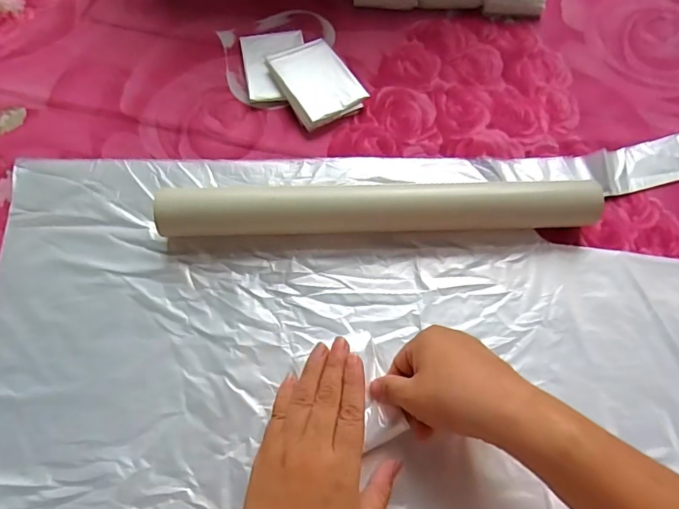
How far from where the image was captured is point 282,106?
44.6cm

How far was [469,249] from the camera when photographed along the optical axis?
40.1 cm

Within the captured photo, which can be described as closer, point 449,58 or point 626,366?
point 626,366

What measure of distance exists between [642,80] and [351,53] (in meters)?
0.289

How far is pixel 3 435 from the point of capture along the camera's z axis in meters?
0.338

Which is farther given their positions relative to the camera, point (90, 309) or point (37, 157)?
point (37, 157)

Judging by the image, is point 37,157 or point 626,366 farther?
point 37,157

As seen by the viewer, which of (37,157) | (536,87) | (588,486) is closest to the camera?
(588,486)

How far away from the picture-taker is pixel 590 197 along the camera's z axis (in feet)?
1.239

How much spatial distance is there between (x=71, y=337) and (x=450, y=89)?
0.400m

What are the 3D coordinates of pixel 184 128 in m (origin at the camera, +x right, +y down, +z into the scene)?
(-0.143, -0.117, 0.435)

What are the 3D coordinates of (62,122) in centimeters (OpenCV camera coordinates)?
(-25.3, -12.1, 43.0)

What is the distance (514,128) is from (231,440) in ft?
1.205

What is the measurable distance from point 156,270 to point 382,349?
0.196m

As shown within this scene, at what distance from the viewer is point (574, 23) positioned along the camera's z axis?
19.43 inches

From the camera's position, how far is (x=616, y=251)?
15.69 inches

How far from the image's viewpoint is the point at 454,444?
341 mm

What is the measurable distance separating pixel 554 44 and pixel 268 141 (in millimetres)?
310

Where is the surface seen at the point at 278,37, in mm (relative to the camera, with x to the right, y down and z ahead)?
(-61, -217, 471)

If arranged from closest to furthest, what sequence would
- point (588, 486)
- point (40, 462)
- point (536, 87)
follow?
1. point (588, 486)
2. point (40, 462)
3. point (536, 87)

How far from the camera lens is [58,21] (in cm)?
47.2

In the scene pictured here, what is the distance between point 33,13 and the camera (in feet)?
1.556

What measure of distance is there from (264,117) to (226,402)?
25.9 centimetres
